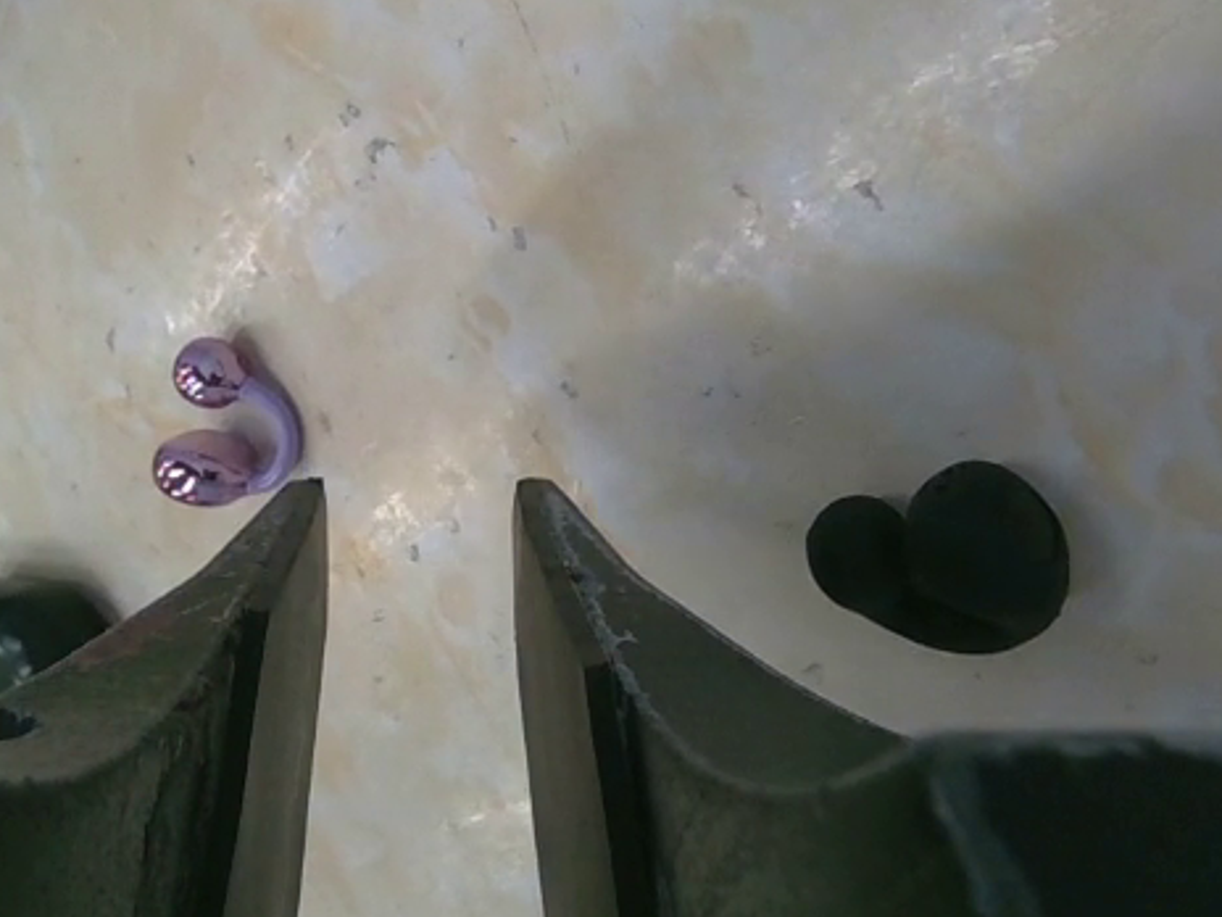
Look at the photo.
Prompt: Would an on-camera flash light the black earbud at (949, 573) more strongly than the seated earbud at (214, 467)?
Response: yes

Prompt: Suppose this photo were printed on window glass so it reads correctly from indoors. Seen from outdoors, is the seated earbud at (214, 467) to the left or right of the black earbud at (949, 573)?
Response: right

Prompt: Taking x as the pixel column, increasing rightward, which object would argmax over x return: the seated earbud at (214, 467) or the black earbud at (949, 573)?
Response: the black earbud

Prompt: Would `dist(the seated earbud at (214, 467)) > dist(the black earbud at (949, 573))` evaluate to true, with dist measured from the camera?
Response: yes

